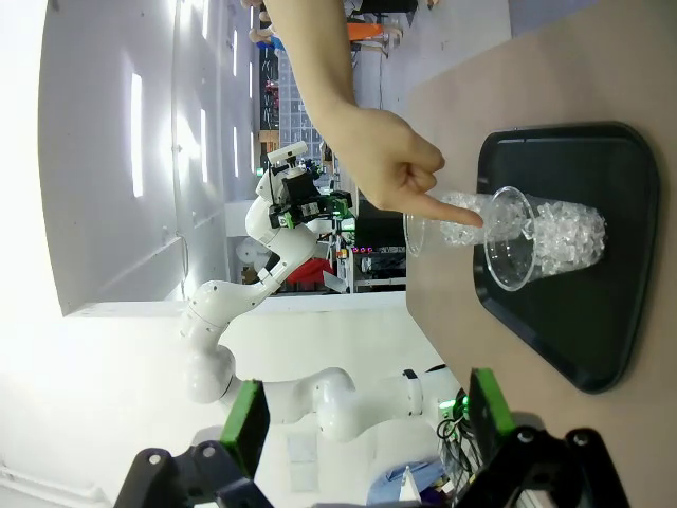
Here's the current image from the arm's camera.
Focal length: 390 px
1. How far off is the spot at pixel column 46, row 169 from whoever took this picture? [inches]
59.2 inches
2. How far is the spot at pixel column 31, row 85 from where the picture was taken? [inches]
50.3 inches
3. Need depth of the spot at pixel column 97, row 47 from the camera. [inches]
71.2 inches
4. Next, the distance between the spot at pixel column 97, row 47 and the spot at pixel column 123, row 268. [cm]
144.8 centimeters
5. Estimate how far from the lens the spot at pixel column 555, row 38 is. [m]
0.351 meters
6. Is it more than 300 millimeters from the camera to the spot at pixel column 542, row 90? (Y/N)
Y
